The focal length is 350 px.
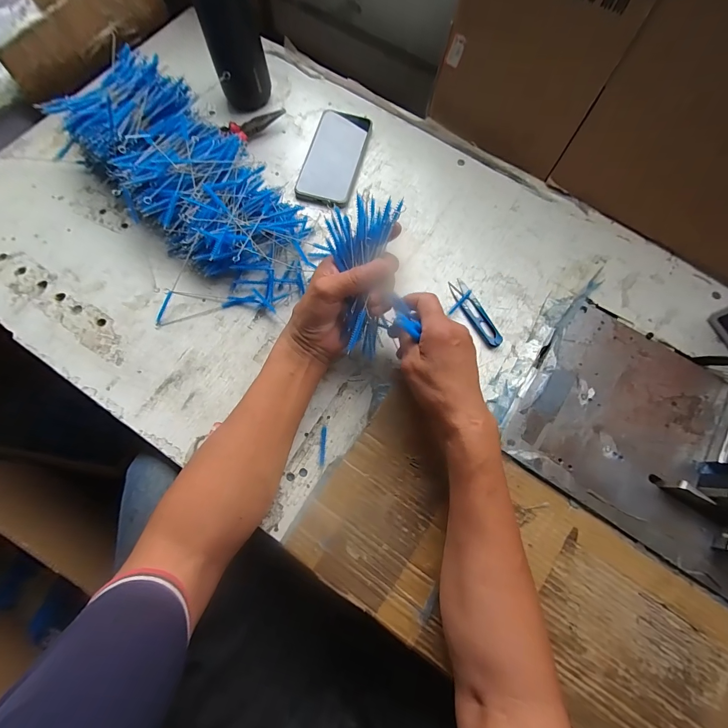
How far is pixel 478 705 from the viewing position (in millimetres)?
275

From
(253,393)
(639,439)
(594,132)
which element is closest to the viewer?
(253,393)

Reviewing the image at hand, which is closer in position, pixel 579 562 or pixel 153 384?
pixel 579 562

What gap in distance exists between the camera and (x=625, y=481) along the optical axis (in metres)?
0.379

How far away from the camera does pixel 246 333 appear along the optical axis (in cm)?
43.3

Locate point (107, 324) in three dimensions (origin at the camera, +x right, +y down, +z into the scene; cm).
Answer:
(-32.0, -5.0, 43.3)

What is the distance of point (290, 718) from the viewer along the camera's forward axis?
38.1 cm

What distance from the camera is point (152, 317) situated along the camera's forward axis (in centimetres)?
43.3

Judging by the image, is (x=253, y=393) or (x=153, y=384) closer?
(x=253, y=393)

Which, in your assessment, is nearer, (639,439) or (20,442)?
(639,439)

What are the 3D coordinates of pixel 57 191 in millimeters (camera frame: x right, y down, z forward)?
(-441, -249, 498)

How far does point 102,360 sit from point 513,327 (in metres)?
0.509

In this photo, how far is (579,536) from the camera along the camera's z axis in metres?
0.368

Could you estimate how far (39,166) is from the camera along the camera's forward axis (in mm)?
515

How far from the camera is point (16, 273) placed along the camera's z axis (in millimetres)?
452

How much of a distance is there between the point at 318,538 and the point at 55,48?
31.72 inches

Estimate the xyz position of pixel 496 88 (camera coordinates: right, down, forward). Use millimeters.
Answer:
(192, -401, 504)

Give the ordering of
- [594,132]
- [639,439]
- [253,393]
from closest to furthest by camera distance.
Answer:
[253,393] < [639,439] < [594,132]

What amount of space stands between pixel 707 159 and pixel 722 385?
0.282 metres

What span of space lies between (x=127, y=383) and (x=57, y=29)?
22.12 inches

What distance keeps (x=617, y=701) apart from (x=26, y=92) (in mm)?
1080

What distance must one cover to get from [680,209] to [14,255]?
901 mm

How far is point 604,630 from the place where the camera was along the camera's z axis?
344mm
